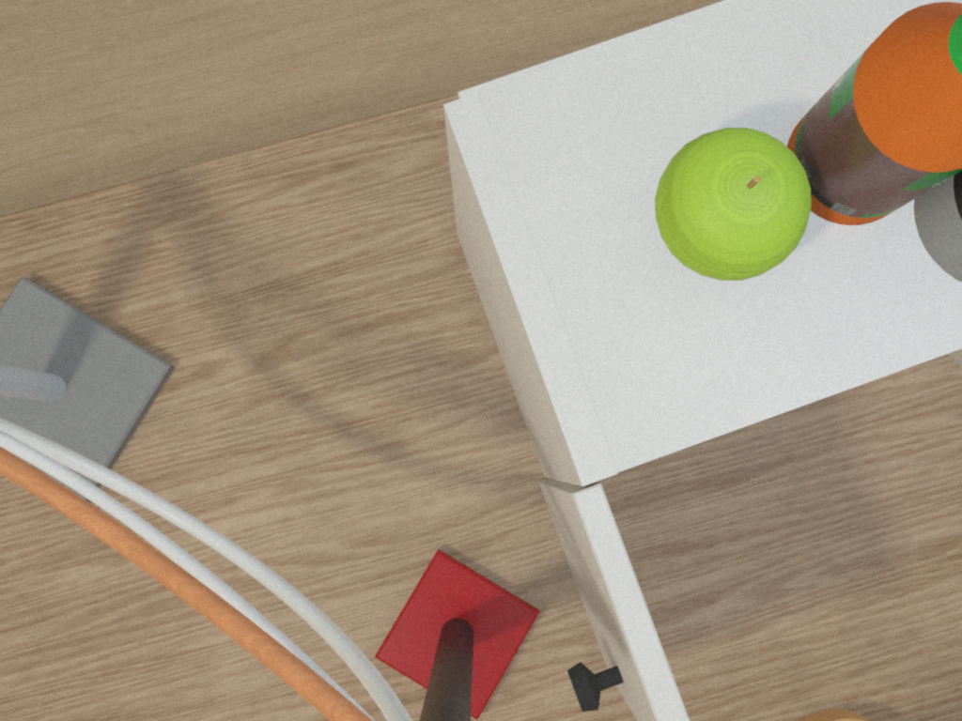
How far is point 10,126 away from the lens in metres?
1.404

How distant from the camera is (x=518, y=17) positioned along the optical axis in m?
1.419

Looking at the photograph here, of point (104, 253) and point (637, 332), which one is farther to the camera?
point (104, 253)

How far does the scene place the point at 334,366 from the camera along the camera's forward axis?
29.01 inches

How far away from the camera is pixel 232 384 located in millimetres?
735

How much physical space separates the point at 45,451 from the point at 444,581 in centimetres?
28.8

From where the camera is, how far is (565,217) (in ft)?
1.545

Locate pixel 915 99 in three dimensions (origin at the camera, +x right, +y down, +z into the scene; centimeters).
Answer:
(15.3, -9.2, 35.8)

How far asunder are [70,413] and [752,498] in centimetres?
48.7

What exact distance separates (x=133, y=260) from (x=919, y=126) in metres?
0.561

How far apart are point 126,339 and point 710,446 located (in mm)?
425

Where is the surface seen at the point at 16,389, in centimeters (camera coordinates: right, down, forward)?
(-29.6, 1.8, 64.8)

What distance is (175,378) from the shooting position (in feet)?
2.414

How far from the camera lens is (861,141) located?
1.282 feet

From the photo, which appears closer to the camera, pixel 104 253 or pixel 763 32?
pixel 763 32

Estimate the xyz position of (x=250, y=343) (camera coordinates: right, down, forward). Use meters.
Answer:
(-0.167, -0.013, 0.738)

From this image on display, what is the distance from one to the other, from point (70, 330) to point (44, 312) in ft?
0.077

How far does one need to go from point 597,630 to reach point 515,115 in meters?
0.343

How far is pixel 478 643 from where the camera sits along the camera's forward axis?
703 millimetres

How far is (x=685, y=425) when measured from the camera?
46.1 cm
